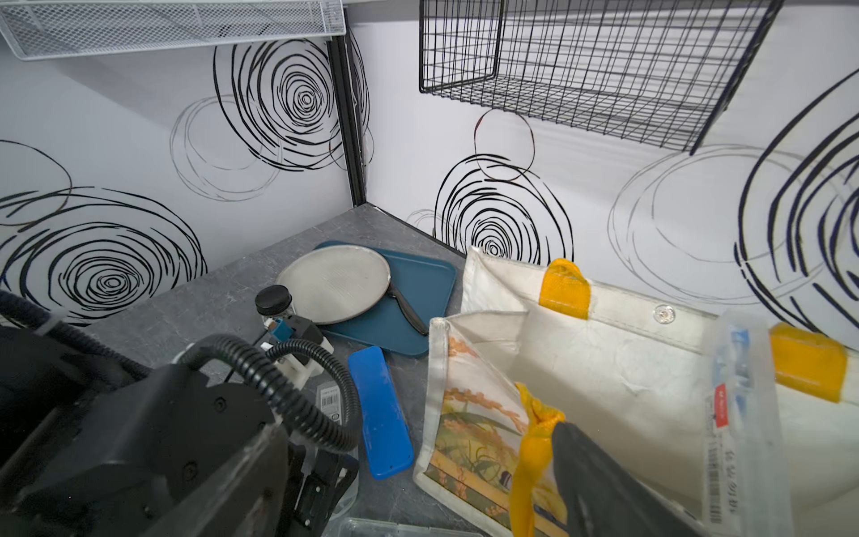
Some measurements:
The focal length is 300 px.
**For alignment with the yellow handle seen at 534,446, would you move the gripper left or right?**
right

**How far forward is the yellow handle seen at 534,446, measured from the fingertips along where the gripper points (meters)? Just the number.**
0.046

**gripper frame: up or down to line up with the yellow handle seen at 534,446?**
down

